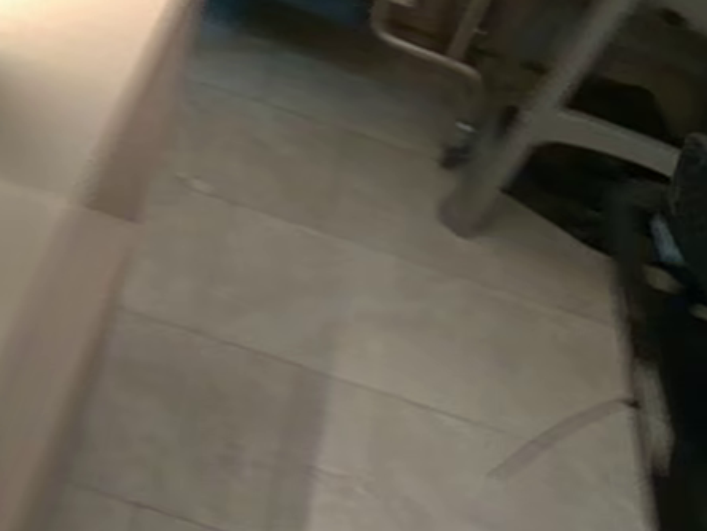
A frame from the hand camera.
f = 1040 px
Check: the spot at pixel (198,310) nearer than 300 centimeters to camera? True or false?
true

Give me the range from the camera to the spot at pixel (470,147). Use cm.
213.1 centimeters

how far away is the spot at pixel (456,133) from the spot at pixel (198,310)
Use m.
0.785 meters

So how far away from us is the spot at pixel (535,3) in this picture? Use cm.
205.8 centimeters

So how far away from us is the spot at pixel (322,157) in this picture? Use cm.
205.5 centimeters

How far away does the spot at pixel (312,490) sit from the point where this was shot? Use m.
1.526 meters

